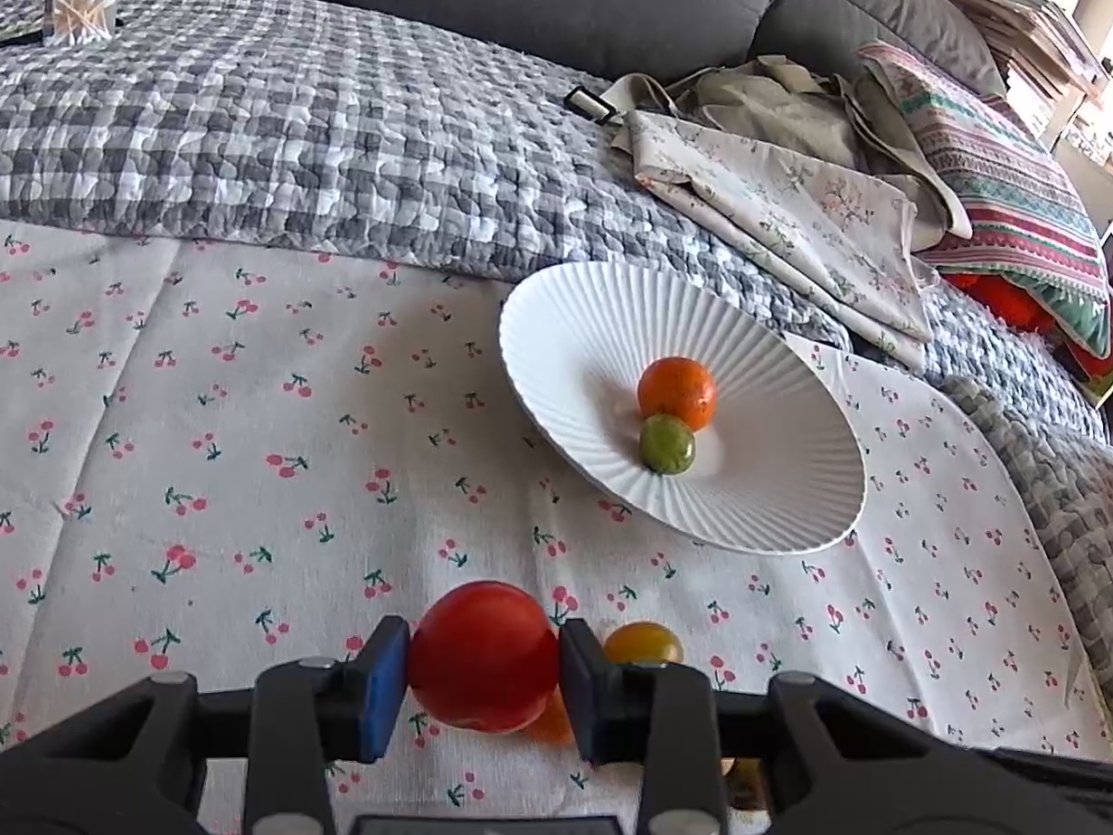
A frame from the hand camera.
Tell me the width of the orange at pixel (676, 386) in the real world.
4.2 cm

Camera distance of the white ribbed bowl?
34.4 cm

